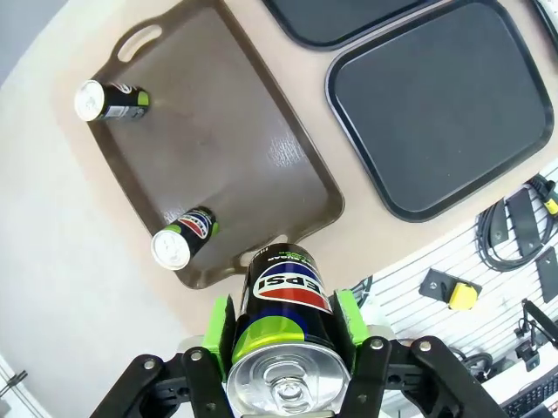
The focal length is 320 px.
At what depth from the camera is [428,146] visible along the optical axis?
408mm

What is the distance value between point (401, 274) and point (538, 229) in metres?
0.356

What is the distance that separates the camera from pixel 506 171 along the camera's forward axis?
395 mm

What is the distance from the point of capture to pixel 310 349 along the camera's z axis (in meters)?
0.100

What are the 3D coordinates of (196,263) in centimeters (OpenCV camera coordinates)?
(-13.4, 8.2, 49.9)

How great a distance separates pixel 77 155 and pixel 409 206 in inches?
21.99

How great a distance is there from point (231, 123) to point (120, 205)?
0.238 m

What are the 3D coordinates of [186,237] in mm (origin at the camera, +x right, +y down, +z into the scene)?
(-111, 29, 369)

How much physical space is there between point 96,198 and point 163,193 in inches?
5.57

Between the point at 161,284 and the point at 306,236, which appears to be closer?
the point at 306,236

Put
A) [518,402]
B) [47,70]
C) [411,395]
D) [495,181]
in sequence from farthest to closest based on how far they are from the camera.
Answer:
1. [518,402]
2. [47,70]
3. [495,181]
4. [411,395]

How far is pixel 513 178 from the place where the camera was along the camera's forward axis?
1.321 ft

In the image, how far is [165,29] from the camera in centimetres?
40.0

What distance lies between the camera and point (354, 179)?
0.435 meters

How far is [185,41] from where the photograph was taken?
16.07 inches

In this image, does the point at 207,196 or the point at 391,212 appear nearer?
the point at 391,212

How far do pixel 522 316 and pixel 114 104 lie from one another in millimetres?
979

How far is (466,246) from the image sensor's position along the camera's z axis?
588mm

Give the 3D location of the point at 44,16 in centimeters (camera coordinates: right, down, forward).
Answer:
(-46.9, -39.3, 41.3)

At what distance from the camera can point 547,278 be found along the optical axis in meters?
0.569

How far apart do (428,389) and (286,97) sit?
39.8 centimetres

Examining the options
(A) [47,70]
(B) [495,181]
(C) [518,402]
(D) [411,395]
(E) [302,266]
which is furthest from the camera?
(C) [518,402]

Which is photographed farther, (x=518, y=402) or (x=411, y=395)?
(x=518, y=402)
